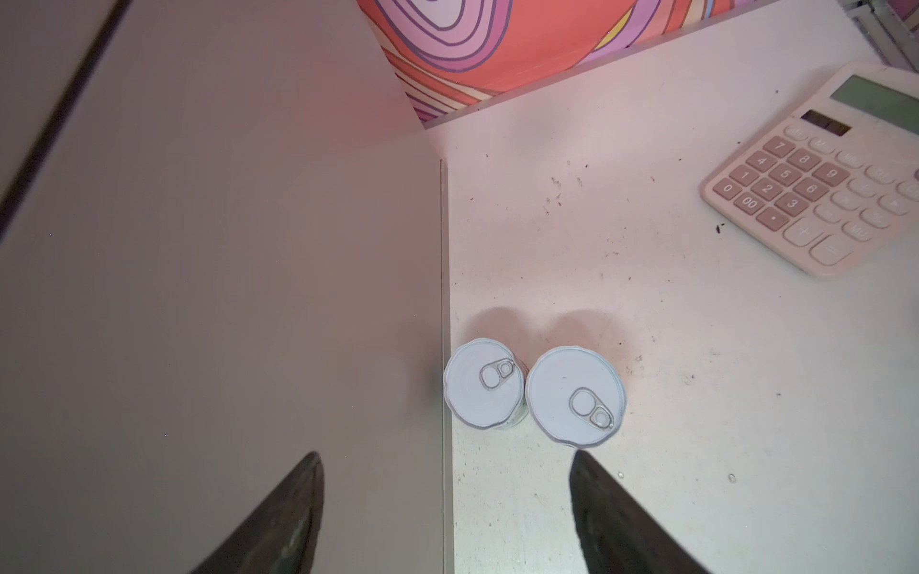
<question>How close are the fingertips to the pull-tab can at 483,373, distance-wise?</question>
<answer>20.3 centimetres</answer>
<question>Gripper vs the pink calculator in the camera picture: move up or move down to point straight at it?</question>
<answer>Up</answer>
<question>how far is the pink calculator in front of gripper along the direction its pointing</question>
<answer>21.4 centimetres</answer>
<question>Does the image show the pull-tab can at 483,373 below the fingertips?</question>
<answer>No</answer>
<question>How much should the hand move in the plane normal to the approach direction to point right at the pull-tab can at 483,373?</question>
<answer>Right 4.1 centimetres; down 11.1 centimetres</answer>
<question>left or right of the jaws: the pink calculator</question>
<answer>Right</answer>
